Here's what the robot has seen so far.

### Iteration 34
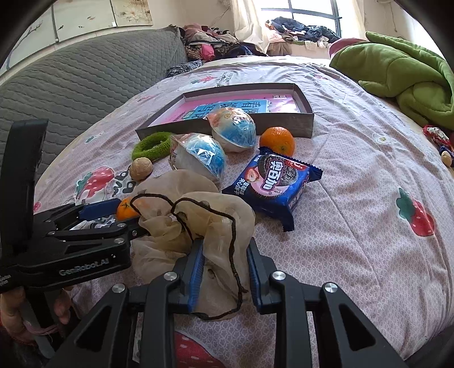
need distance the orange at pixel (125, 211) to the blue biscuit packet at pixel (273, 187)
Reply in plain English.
About 0.137 m apart.
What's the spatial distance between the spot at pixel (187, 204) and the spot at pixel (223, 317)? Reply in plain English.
0.077 m or so.
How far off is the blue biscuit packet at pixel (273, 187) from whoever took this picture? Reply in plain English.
Maybe 0.132 m.

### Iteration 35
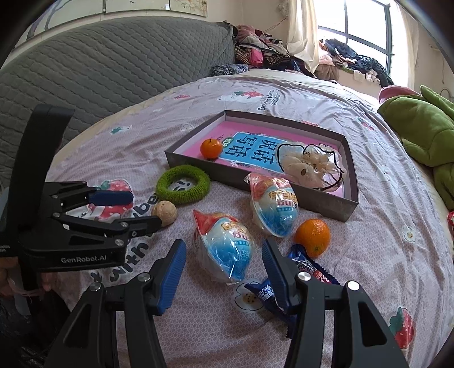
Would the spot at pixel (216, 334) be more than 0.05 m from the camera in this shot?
Yes
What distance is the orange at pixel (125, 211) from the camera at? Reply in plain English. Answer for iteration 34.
Roughly 0.149 m.

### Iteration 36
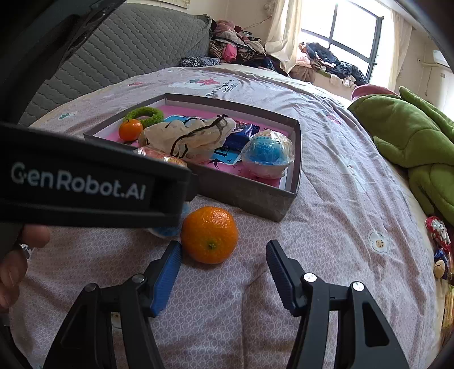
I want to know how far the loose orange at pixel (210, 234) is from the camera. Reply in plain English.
Depth: 0.106 m.
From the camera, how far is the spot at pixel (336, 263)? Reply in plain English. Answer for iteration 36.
Approximately 0.126 m.
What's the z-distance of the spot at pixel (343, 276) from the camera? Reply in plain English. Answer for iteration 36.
I'd say 0.117 m.
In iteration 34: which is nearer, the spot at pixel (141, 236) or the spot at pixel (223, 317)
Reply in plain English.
Going with the spot at pixel (223, 317).
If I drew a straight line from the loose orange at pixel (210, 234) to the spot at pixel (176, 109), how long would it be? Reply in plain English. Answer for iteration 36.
Close to 0.328 m.
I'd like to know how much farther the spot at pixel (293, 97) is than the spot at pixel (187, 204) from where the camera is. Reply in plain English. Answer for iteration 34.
by 0.231 m
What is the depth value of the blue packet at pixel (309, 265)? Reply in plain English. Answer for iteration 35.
Roughly 0.134 m.
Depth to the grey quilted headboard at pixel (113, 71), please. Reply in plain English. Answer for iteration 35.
Looks like 0.515 m.
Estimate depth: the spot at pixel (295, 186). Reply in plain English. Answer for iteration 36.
It's 0.150 m away.
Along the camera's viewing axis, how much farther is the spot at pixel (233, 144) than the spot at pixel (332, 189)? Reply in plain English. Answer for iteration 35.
Looks like 0.152 m.
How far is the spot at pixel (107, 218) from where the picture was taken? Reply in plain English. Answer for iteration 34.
Its depth is about 0.176 m.
